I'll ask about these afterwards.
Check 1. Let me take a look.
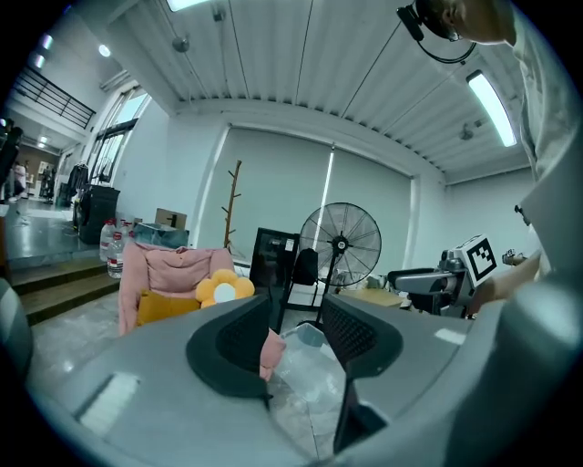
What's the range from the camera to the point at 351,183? Approximately 1.96 m
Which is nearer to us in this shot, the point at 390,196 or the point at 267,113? The point at 267,113
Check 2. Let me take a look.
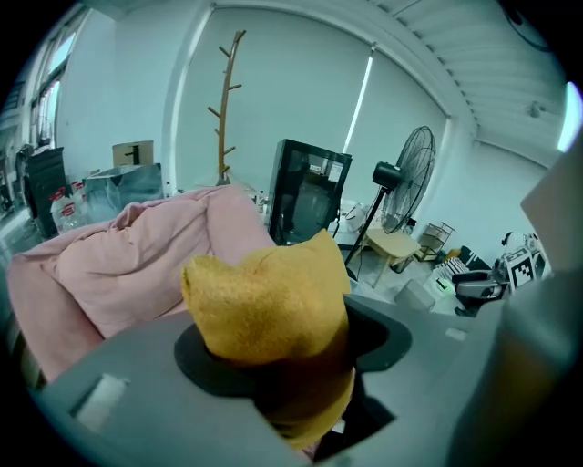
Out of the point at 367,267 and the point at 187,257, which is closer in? The point at 187,257
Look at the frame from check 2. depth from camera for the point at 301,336 Approximately 0.07 m
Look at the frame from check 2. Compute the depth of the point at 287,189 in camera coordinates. Approximately 0.69 m
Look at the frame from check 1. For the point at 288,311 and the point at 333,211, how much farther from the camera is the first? Approximately 0.44 m
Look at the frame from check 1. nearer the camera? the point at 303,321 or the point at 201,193 The point at 303,321
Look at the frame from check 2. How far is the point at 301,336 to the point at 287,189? Approximately 0.68 m
